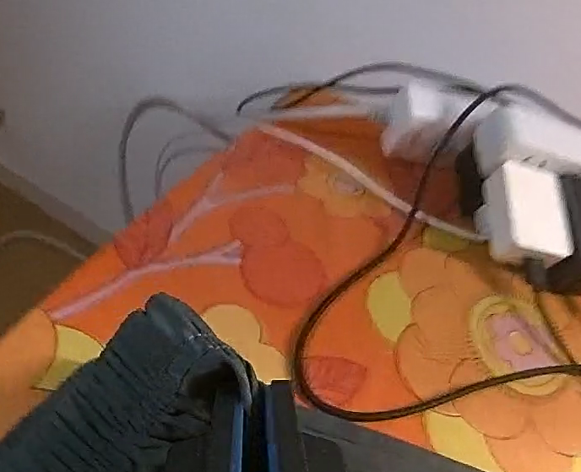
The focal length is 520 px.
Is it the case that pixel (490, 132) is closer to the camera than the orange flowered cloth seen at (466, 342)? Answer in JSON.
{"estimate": false}

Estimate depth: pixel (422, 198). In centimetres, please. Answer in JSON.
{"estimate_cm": 30.5}

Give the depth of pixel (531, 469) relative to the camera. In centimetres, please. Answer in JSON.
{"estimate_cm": 18.8}

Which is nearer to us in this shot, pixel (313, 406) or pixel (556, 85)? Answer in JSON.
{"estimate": "pixel (313, 406)"}

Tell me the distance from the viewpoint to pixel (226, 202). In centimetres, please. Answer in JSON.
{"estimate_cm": 27.4}

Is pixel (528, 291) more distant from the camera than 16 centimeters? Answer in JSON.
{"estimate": true}

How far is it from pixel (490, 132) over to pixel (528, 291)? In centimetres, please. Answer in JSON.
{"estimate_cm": 9.2}

